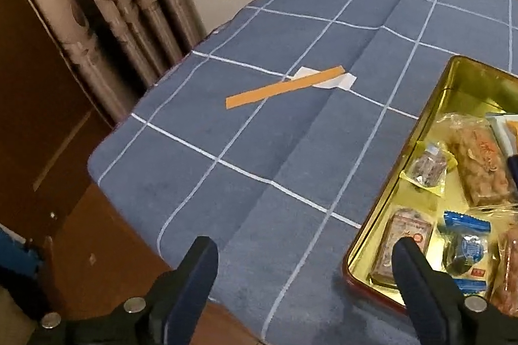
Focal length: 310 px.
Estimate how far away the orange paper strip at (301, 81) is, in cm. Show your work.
Actual size ≈ 13.9 cm
Edge pixels: (225, 103), (343, 70)
Size in pixels = √((343 − 225)² + (103 − 70)²) = 123 px
Distance = focal length × actual size / size in pixels = 310 × 13.9 / 123 = 35.0 cm
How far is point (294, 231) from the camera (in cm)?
24.5
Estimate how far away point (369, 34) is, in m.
0.375
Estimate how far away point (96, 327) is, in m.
0.062
